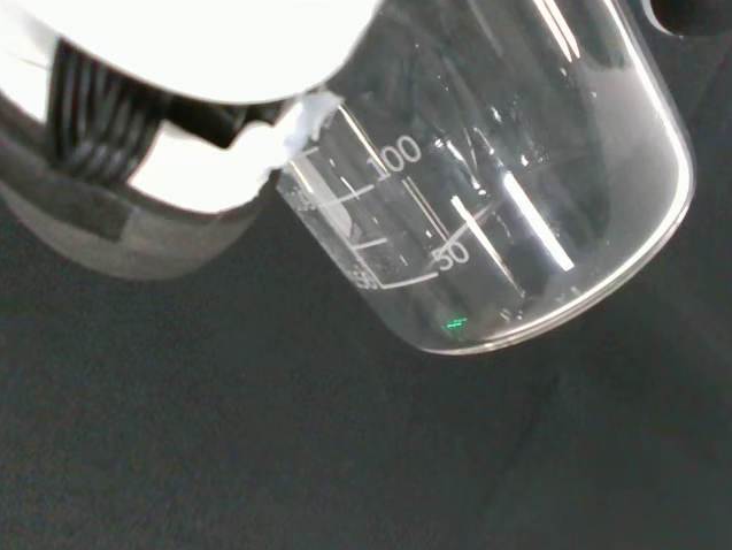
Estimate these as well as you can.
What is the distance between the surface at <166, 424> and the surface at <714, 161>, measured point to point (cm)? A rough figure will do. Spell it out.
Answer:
thirty-one centimetres
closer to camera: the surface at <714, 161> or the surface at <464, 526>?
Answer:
the surface at <464, 526>
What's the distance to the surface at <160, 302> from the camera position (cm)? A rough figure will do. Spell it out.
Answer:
twenty-five centimetres
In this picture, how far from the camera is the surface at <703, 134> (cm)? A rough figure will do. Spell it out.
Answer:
thirty-eight centimetres
